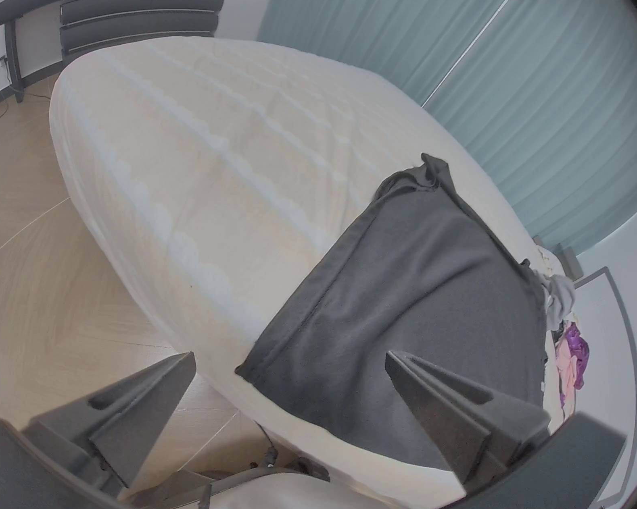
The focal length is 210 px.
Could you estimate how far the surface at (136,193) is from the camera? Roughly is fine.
0.11 meters
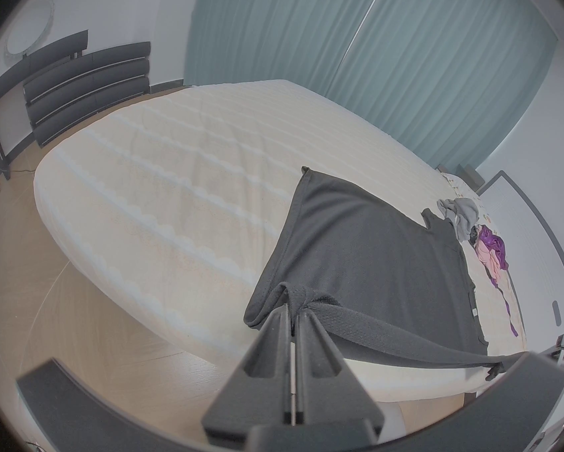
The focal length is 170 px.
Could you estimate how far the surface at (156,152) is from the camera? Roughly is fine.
0.25 meters
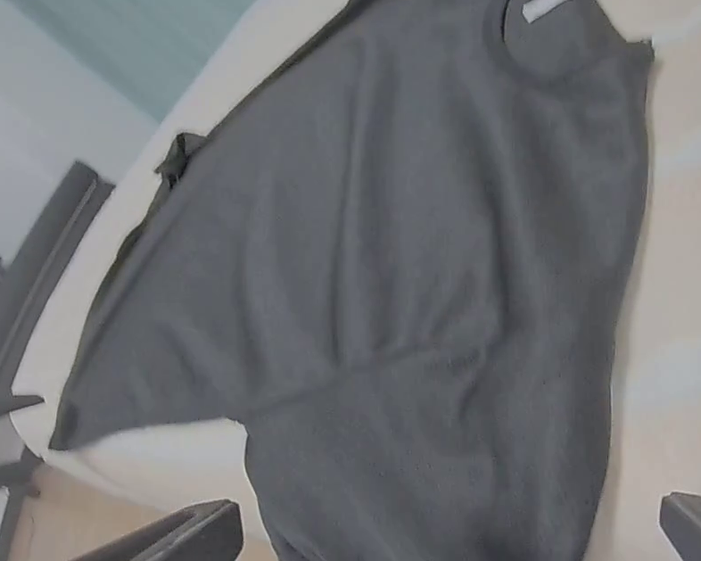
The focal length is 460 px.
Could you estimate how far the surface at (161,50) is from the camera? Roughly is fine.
2.16 meters
